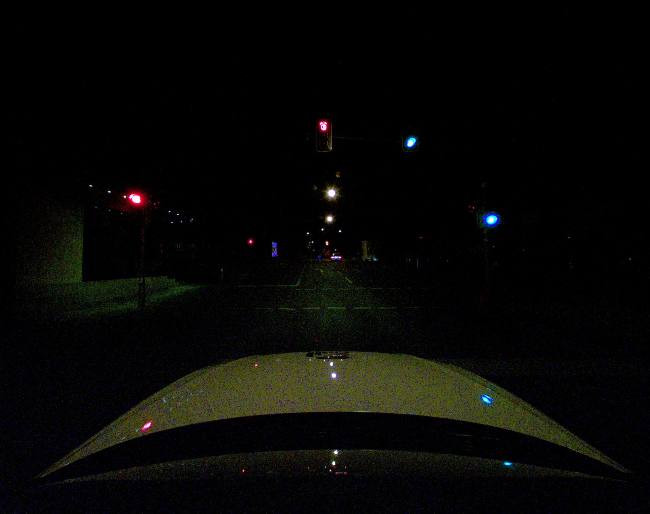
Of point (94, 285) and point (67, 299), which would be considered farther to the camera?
point (94, 285)

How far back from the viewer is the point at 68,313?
264 inches

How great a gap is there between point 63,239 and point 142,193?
7.20 feet

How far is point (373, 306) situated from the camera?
24.7 feet

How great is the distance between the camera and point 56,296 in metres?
6.63

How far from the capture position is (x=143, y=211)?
7.58 meters

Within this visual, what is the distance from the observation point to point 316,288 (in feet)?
37.9

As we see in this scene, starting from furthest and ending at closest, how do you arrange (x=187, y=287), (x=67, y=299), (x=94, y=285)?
(x=187, y=287), (x=94, y=285), (x=67, y=299)

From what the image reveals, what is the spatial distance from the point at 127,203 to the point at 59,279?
2.98 m

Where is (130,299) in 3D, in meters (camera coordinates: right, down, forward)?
(-6.36, 1.36, 8.74)

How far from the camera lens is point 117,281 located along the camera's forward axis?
28.0 ft

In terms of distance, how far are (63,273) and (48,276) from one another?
36 centimetres

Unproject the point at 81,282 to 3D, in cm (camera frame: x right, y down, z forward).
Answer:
(-669, 70, 731)

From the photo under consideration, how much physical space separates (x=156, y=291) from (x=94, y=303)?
8.64 feet

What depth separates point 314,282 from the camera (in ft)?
45.5

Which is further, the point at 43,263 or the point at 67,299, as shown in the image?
the point at 67,299

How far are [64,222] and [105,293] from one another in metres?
2.33

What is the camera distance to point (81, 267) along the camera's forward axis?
7.29 metres

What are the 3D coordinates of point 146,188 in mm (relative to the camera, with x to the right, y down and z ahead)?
(-6209, -2360, 9195)

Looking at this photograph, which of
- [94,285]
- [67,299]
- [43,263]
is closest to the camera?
[43,263]

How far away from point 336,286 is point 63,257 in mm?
9196

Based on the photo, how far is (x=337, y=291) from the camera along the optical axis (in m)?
10.5

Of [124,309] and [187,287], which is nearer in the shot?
[124,309]
